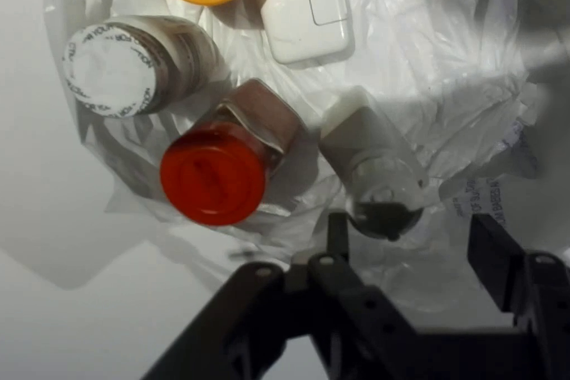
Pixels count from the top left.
### Would the orange lid located at (212, 166) go between two walls 6 cm apart?
A: No
B: Yes
B

### Say the depth of the orange lid located at (212, 166).
A: 16.7 cm
B: 33.8 cm
C: 68.7 cm
D: 139.6 cm
A

